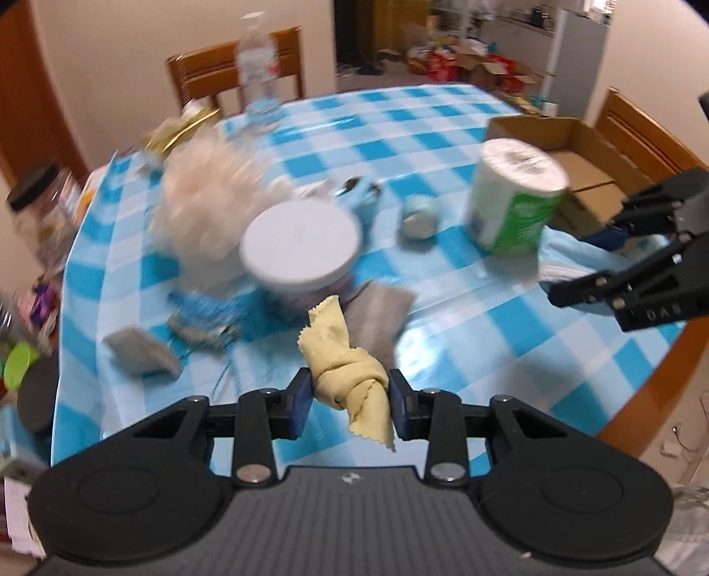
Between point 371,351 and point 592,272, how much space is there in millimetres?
180

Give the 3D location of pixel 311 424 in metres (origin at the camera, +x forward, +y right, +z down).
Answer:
(0.249, -0.031, 0.100)

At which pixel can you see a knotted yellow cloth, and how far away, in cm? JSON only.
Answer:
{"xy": [341, 359], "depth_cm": 15.0}

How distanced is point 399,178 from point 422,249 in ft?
0.457

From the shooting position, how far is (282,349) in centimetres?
28.8

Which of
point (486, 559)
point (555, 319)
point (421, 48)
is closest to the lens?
point (486, 559)

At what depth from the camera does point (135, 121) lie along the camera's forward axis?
154.2 cm

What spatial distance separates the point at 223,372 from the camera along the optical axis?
27.4 centimetres

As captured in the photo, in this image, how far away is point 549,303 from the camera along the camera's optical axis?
1.022 feet

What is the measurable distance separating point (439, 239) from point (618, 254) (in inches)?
8.28

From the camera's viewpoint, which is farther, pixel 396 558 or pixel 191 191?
pixel 191 191

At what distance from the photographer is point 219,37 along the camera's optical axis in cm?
138.7

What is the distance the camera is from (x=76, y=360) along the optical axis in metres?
0.217

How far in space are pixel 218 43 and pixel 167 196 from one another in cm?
192.1

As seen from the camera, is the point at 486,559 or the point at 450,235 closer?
the point at 486,559

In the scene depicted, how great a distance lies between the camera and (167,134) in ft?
1.460

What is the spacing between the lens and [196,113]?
47.8 cm

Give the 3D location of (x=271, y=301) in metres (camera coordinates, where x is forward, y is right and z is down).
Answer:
(0.286, -0.070, 0.002)
